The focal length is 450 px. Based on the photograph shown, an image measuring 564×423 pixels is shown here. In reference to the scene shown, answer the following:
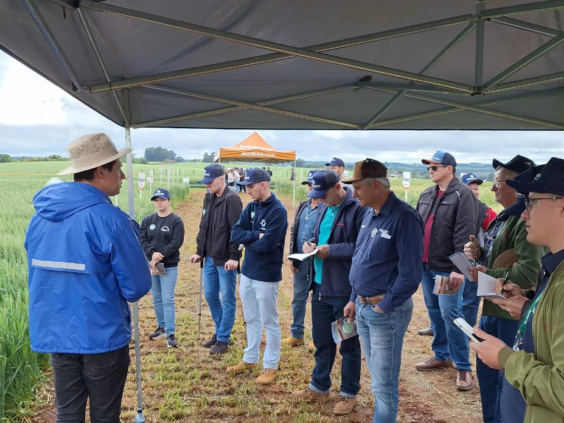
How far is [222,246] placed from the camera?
16.1ft

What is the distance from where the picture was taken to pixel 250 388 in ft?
13.7

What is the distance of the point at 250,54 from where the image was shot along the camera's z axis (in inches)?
112

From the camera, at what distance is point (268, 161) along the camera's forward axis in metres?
18.8

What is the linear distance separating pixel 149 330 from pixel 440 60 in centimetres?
466

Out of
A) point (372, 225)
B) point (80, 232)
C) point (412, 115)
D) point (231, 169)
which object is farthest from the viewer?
point (231, 169)

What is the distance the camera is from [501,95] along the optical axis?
3.81m

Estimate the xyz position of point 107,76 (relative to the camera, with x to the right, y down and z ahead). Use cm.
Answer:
(-110, -85, 279)

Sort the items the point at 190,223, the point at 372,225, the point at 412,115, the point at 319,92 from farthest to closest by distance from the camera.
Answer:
the point at 190,223, the point at 412,115, the point at 319,92, the point at 372,225

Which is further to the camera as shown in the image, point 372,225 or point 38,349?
point 372,225

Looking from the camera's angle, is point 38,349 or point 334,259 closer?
point 38,349

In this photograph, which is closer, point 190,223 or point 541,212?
point 541,212

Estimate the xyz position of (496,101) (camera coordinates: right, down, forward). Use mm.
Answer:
(1701, -876, 3739)

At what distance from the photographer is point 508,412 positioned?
165cm

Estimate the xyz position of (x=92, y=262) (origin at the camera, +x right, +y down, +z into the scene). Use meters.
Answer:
(-0.95, 0.26, 2.20)

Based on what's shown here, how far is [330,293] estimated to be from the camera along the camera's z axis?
3627 mm

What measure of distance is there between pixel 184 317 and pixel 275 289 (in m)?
2.71

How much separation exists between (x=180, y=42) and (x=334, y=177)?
1704mm

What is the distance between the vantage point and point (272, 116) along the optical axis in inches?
159

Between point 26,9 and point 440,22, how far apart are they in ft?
6.42

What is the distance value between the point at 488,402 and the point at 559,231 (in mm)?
2275

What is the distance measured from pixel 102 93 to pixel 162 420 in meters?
2.58

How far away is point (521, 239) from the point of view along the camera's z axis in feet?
9.32
